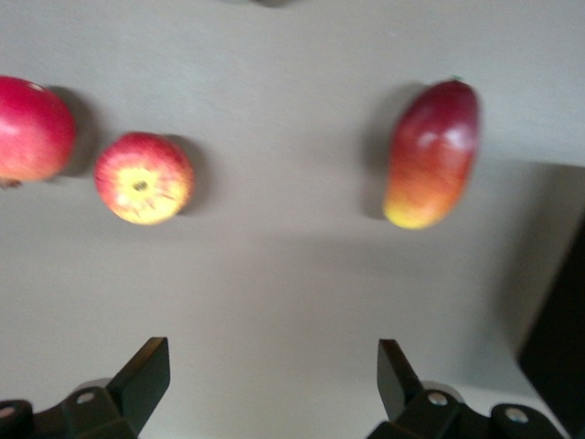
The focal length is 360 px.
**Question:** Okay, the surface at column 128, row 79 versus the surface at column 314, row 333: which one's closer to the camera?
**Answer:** That's the surface at column 128, row 79.

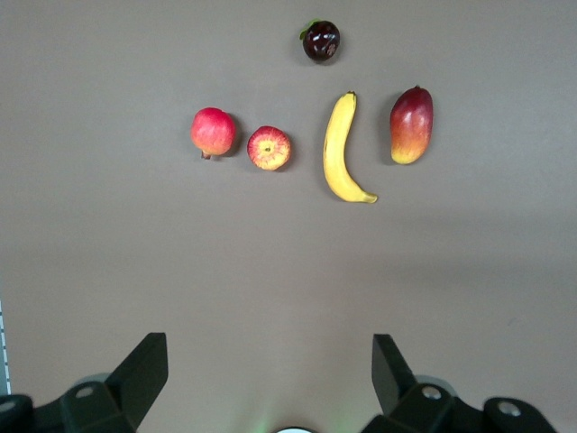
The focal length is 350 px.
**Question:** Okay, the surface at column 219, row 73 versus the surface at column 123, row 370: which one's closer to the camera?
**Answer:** That's the surface at column 123, row 370.

